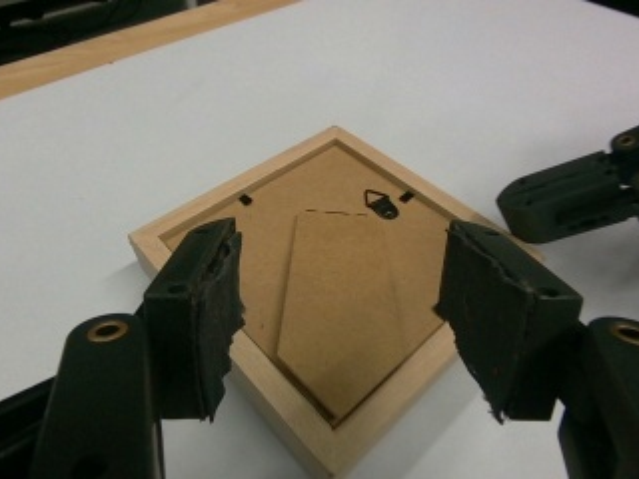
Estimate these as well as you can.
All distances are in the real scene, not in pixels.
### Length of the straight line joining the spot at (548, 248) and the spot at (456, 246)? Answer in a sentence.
The actual distance between the spot at (548, 248) and the spot at (456, 246) is close to 0.151 m.

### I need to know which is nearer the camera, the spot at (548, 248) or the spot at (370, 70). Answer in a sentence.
Comparing the spot at (548, 248) and the spot at (370, 70), the smaller distance from the camera belongs to the spot at (548, 248).

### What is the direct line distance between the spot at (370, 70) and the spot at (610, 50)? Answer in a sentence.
A straight line from the spot at (370, 70) to the spot at (610, 50) would be 0.207 m long.

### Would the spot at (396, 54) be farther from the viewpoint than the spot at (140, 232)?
Yes.

